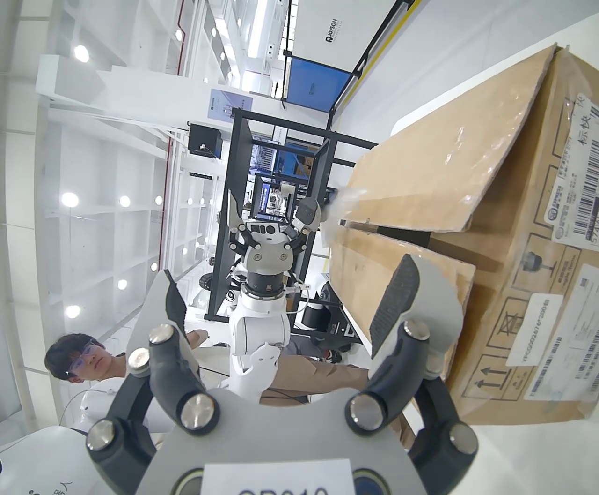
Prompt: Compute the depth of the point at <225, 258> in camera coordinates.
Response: 89.3 centimeters.

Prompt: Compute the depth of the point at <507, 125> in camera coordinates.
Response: 11.6 centimeters.

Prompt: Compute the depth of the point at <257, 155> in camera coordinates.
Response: 329.3 centimeters.

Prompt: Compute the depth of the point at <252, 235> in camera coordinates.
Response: 32.3 centimeters.

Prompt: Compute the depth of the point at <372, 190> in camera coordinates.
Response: 28.0 centimeters.

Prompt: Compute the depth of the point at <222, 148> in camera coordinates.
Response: 430.8 centimeters.

